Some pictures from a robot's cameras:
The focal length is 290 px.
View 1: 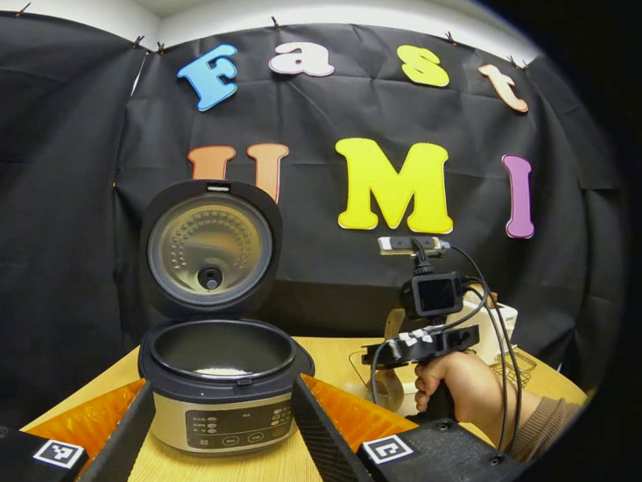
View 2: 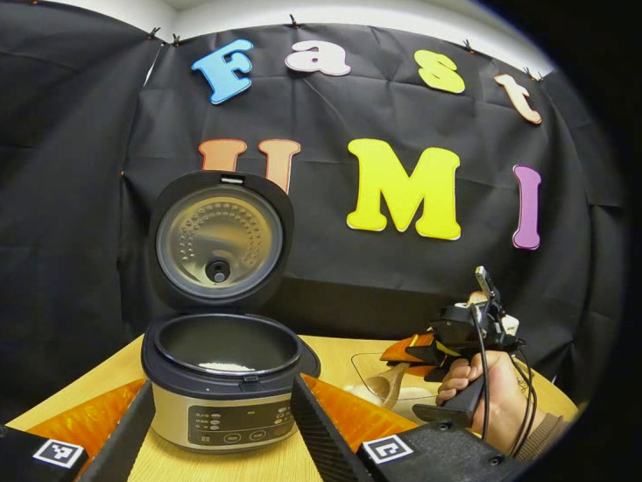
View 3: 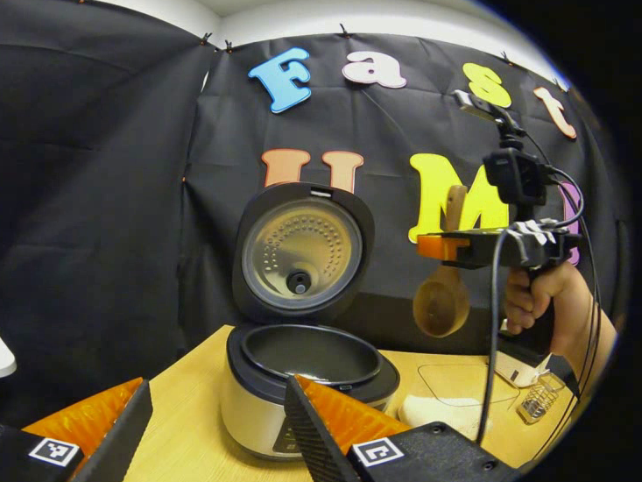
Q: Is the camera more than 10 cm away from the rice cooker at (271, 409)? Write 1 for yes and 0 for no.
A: 1
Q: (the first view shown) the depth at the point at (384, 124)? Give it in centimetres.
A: 76.1 cm
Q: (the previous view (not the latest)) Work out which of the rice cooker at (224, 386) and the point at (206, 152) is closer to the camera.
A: The rice cooker at (224, 386)
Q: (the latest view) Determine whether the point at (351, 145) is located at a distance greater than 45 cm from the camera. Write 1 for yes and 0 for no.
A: 1
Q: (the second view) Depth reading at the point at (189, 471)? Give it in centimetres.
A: 18.3 cm
